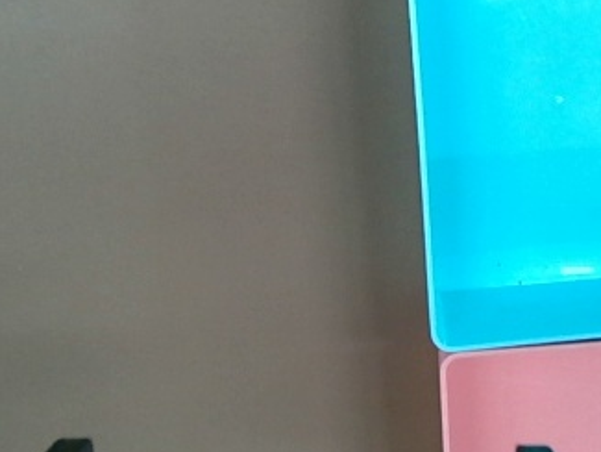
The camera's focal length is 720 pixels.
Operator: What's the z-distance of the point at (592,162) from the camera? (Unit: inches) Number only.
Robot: 22.2
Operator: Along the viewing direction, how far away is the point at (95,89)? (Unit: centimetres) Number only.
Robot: 58.0
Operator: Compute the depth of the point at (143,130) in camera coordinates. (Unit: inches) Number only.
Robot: 23.0
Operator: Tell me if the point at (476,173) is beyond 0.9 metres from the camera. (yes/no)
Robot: no
